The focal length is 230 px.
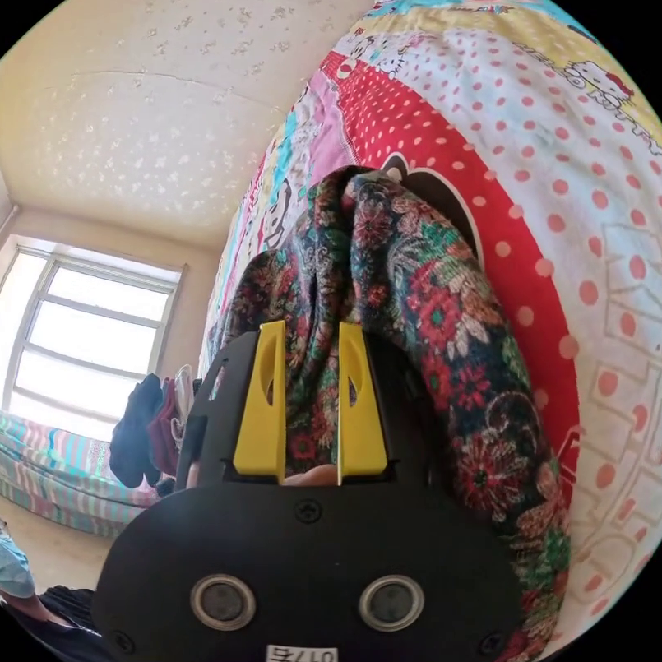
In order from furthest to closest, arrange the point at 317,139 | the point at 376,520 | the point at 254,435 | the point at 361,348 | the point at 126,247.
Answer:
the point at 126,247, the point at 317,139, the point at 361,348, the point at 254,435, the point at 376,520

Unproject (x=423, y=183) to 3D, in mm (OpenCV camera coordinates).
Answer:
(63, -96, 129)

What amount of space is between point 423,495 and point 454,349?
47mm

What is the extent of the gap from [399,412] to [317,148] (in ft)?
1.567

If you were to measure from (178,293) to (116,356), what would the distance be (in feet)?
2.414

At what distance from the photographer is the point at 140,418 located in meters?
0.560

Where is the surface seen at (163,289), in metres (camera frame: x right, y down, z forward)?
(-1.499, -0.389, 1.712)

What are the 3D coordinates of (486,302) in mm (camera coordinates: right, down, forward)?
(54, -10, 70)

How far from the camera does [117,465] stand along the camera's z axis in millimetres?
455

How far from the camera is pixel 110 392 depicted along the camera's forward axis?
1.200 m

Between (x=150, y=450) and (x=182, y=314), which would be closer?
(x=150, y=450)

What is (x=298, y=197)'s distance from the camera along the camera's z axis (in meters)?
0.358

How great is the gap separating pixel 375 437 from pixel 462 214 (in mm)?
116

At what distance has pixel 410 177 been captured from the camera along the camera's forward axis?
14.1 centimetres

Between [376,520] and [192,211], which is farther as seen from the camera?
[192,211]

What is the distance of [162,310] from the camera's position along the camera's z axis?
5.547ft

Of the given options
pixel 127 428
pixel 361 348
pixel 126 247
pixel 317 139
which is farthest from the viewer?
pixel 126 247

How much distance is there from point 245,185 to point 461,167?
5.311 ft

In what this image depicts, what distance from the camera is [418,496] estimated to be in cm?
4.8

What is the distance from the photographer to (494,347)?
0.206ft

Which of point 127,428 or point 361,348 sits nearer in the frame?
point 361,348

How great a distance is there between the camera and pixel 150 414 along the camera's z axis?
1.966 feet

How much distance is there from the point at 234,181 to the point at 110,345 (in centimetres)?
159.2
